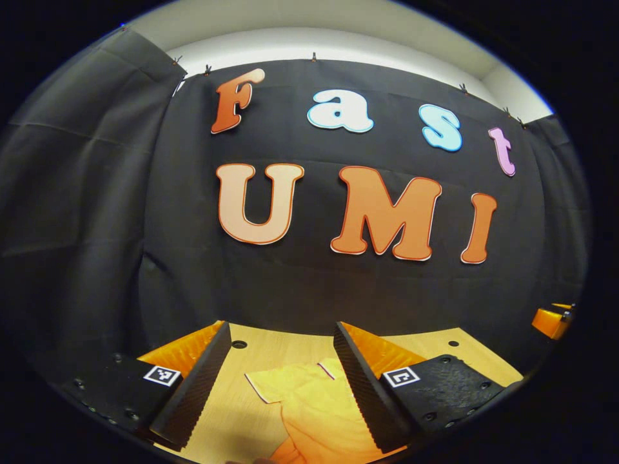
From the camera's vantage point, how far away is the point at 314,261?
0.698m

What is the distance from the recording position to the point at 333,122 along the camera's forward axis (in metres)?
0.659

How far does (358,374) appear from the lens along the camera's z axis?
0.278 feet

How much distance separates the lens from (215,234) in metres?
0.741

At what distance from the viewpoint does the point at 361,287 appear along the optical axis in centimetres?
69.5

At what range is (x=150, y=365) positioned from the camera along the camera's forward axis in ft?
0.179

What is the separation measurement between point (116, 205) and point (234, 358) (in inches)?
28.11

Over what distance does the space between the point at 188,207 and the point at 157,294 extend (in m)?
0.424

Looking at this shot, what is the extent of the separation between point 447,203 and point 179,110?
119.5cm

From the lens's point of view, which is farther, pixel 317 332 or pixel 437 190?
pixel 317 332

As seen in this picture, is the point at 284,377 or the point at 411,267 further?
the point at 411,267

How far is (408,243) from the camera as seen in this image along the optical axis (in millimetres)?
655

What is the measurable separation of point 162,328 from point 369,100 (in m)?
1.353

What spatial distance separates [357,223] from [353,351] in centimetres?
59.1

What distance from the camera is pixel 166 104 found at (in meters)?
0.598

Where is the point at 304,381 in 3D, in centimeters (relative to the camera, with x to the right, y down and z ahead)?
(0.4, 47.3, 43.5)

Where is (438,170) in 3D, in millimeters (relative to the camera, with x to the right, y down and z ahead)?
(479, -254, 619)

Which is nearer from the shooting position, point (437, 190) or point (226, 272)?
point (437, 190)

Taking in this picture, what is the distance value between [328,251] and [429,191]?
43.7 cm

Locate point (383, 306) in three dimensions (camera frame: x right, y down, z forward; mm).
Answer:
(288, 315, 703)
